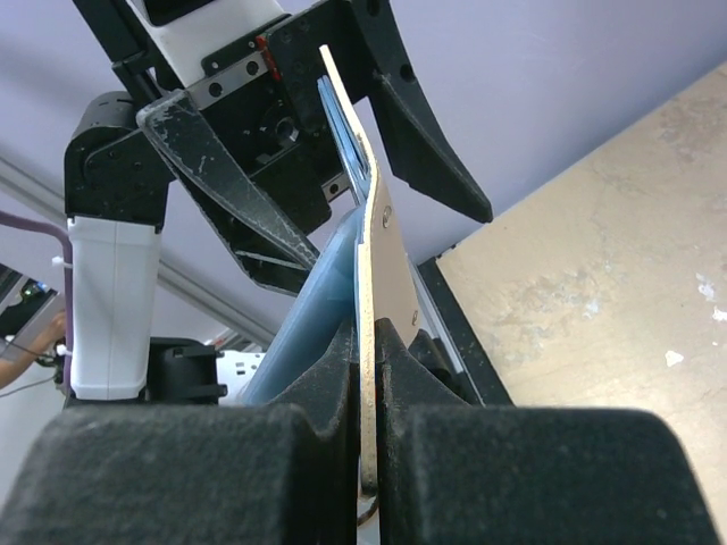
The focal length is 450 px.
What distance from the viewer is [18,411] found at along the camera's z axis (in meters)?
2.089

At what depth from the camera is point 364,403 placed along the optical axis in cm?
9.0

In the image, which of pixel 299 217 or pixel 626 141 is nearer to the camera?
pixel 299 217

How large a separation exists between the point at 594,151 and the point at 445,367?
0.442m

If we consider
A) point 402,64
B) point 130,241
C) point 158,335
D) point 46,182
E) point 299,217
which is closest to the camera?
point 402,64

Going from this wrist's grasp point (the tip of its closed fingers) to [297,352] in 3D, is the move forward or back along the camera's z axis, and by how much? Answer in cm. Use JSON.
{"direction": "back", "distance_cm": 3.0}

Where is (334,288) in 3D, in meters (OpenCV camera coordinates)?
(-0.010, 0.003, 0.123)

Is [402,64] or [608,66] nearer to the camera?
[402,64]

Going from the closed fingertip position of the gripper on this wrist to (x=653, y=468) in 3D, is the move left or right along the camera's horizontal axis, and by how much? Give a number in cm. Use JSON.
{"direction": "right", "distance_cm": 2.1}

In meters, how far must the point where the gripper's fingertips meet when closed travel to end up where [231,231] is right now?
0.100

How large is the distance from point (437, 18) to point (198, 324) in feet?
2.007

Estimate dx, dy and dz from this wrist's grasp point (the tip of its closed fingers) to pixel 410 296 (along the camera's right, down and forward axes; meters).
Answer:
(0.018, -0.008, 0.041)

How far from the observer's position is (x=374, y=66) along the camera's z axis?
211 millimetres

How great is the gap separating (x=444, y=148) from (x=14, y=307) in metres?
1.106

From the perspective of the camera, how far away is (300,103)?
0.688 feet

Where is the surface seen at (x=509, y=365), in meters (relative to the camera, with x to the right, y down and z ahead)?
(0.186, 0.116, 0.597)

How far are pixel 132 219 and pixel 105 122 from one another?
63 mm

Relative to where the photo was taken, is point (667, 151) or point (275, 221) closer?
point (275, 221)

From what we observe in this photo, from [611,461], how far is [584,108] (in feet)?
2.514

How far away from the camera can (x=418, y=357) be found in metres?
0.522

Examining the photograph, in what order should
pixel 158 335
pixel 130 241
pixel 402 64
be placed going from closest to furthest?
pixel 402 64
pixel 130 241
pixel 158 335

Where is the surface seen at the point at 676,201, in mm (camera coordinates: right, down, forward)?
(403, -102, 582)

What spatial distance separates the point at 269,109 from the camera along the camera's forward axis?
0.211 metres

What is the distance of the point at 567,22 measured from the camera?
1.937ft

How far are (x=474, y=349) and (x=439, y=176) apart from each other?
0.459 meters

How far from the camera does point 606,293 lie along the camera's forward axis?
1.873ft

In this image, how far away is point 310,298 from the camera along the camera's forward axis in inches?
4.76
